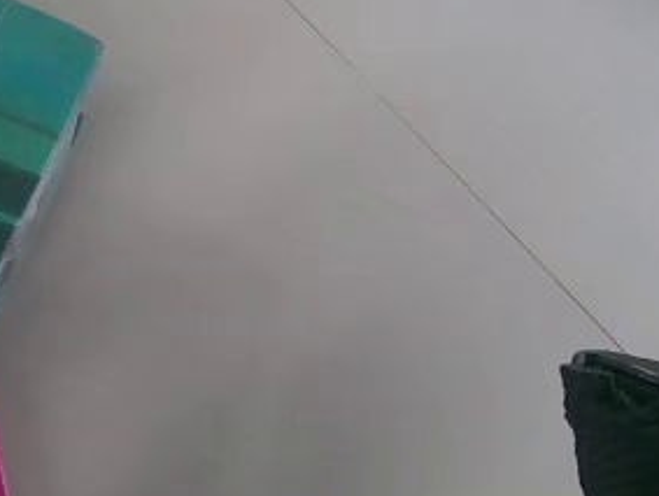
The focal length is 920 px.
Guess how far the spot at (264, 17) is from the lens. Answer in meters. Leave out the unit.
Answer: 0.253
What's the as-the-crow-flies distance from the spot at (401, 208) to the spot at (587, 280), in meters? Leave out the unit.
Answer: 0.054
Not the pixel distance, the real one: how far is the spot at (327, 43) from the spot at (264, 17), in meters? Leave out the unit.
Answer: 0.019
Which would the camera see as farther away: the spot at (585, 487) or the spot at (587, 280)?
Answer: spot at (587, 280)
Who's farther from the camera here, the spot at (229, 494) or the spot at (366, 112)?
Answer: spot at (366, 112)
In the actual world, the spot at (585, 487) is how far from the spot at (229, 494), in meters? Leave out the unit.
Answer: 0.098
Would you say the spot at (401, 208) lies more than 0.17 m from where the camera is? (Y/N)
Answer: Y.
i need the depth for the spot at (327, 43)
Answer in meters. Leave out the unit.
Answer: 0.258
